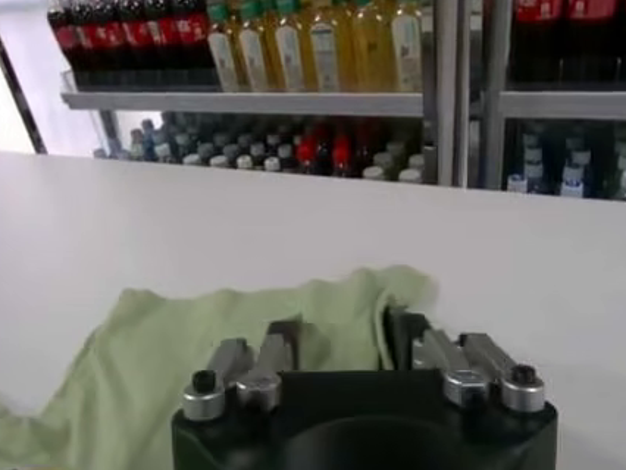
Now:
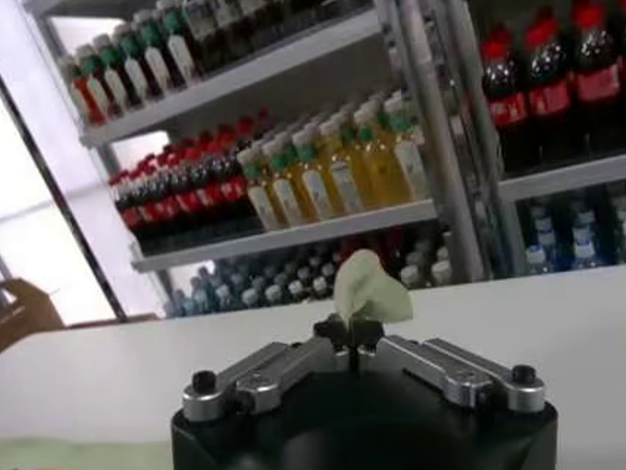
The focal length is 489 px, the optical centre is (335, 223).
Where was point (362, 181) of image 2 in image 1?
[345, 54]
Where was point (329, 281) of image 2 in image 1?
[284, 164]
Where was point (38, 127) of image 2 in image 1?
out of view
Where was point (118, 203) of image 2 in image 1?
[52, 17]
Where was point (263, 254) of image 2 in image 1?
[218, 119]
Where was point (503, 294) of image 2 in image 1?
[497, 214]
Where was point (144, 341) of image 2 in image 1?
[25, 178]
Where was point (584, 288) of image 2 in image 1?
[611, 230]
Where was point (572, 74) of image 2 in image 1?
out of view
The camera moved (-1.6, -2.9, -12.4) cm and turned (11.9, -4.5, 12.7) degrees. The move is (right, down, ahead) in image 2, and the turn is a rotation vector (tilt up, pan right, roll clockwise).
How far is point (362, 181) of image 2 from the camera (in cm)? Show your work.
Same point in image 1: (345, 54)
Lens distortion: small
Without the rotation = (345, 54) rotated by (-11.9, 4.5, -12.7) degrees = (357, 158)
Shift in y = 158 - 181 = -23 px
Pixels from centre = 158 - 223 = -65 px
Depth = (focal length * move down - pixels from centre * move ahead) / shift = (489 * (-2.9) - (-65) * (-12.4)) / (-23) = (-1418.1 - 806) / (-23) = -2224.1 / (-23) = 96.7 cm
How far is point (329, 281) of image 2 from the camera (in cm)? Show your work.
Same point in image 1: (284, 164)
Lens distortion: small
Without the rotation = (284, 164) rotated by (-11.9, 4.5, -12.7) degrees = (322, 274)
Shift in x = 322 - 329 = -7 px, too small to triangulate
Estimated depth ~ 113.7 cm
